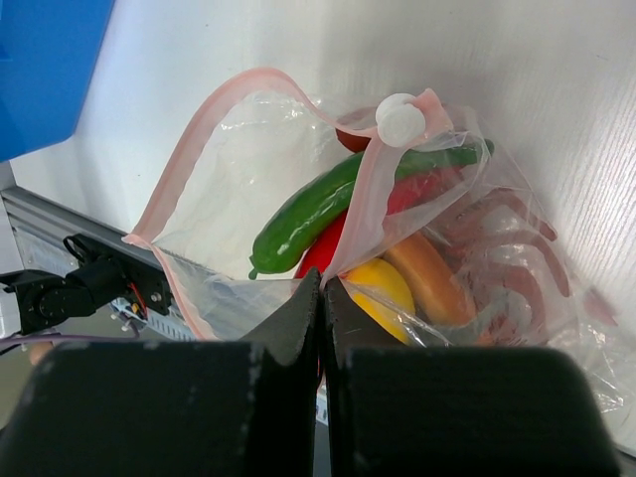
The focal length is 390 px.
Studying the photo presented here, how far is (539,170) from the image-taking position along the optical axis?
24.6cm

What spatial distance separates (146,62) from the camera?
0.397 m

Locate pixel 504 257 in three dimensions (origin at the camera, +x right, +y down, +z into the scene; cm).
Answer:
(13.5, 1.9, 26.8)

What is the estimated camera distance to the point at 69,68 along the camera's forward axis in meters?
0.405

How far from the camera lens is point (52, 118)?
1.439 feet

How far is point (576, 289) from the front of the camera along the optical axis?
0.858 feet

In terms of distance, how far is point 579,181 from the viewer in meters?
0.236

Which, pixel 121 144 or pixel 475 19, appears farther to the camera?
pixel 121 144

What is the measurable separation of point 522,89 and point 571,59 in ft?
0.093

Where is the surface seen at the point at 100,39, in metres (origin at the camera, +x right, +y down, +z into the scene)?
(-0.221, -0.200, 0.412)

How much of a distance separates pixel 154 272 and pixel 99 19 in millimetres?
290

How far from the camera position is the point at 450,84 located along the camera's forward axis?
256mm

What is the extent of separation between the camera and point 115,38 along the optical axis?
1.329 feet

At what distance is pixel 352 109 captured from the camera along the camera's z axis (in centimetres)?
29.6

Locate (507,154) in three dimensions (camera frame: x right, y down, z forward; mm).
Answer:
(128, -50, 252)

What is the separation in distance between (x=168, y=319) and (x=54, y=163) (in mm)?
266

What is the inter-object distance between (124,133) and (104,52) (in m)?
0.085

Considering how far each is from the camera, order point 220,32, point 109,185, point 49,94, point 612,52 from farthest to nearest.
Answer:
point 109,185 > point 49,94 > point 220,32 > point 612,52

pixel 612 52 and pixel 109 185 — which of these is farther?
pixel 109 185

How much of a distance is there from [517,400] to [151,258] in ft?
1.725

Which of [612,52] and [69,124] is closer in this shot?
[612,52]

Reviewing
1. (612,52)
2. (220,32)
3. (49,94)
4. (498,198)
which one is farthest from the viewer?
(49,94)

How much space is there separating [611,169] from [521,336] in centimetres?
12.7
